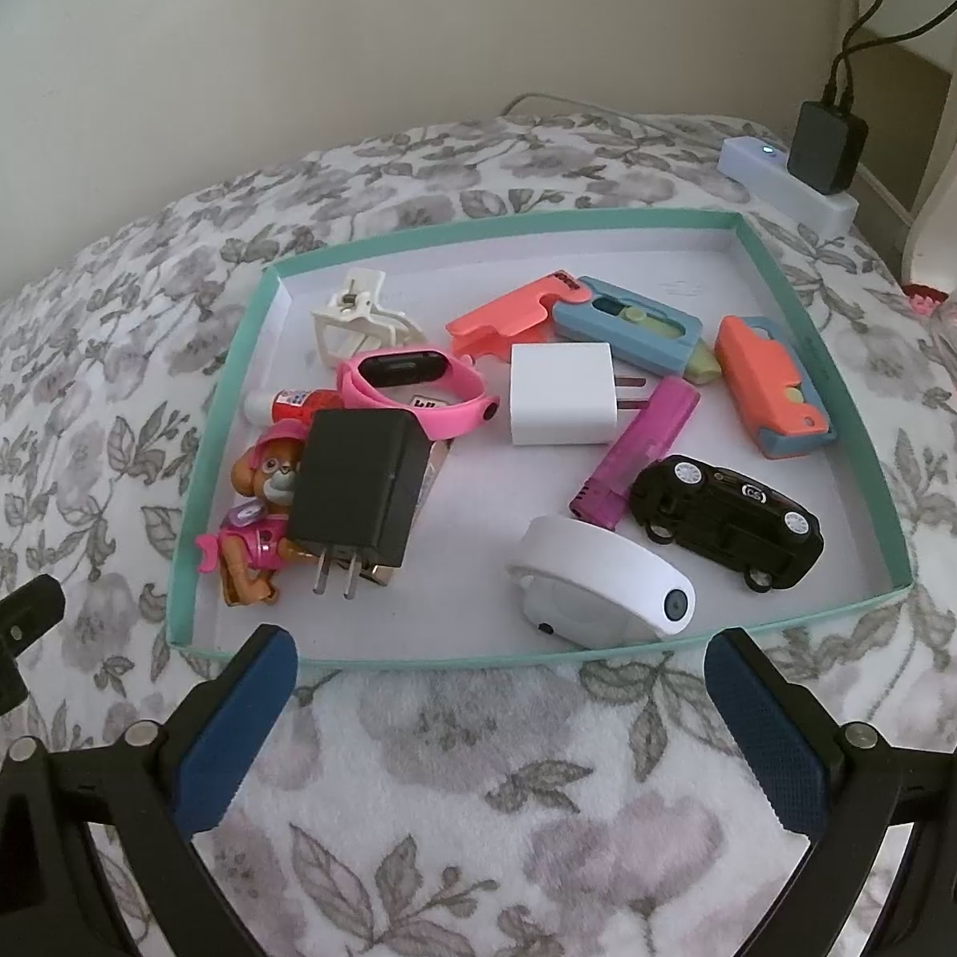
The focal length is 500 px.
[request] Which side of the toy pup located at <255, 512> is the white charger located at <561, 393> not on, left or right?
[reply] Left.
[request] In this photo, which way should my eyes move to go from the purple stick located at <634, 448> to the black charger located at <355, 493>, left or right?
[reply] Left.
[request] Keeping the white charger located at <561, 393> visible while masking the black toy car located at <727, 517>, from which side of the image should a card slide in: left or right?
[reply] Right.
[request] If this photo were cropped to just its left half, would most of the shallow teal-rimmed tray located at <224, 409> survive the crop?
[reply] Yes.
